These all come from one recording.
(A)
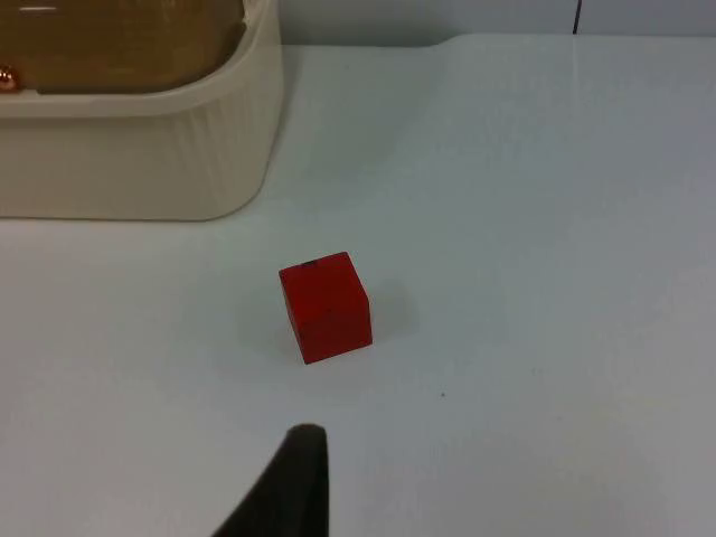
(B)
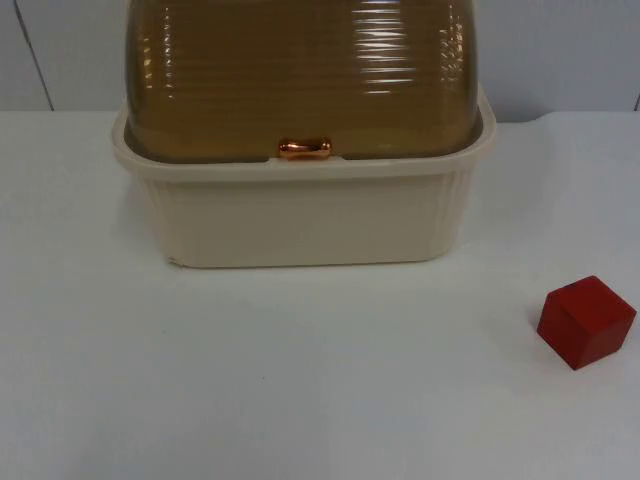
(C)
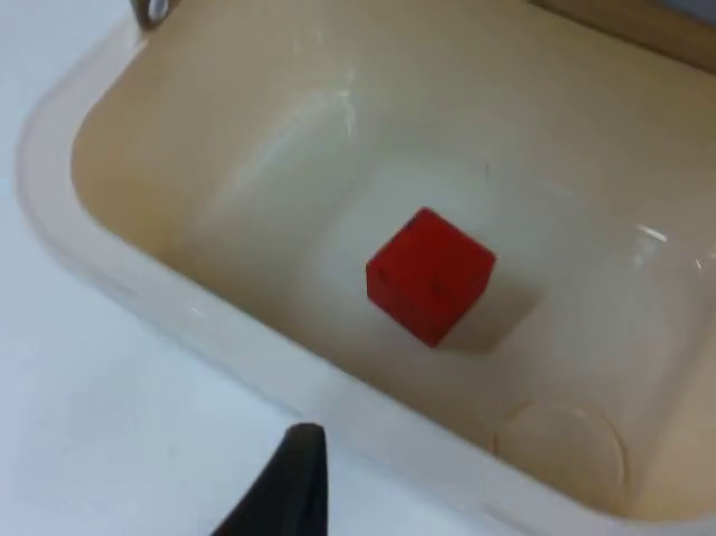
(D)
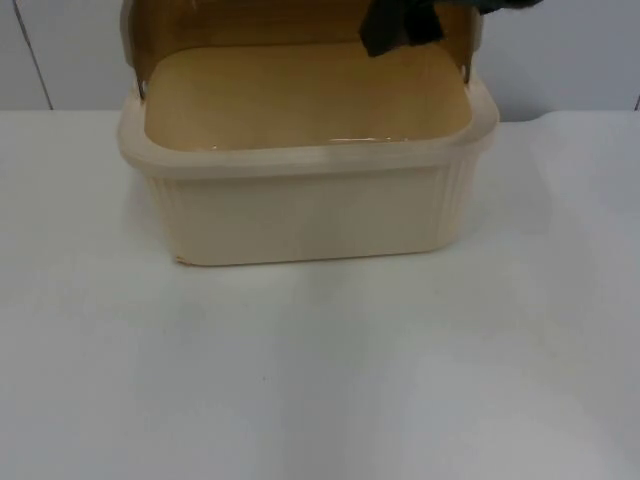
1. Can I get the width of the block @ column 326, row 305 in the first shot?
5.0 cm
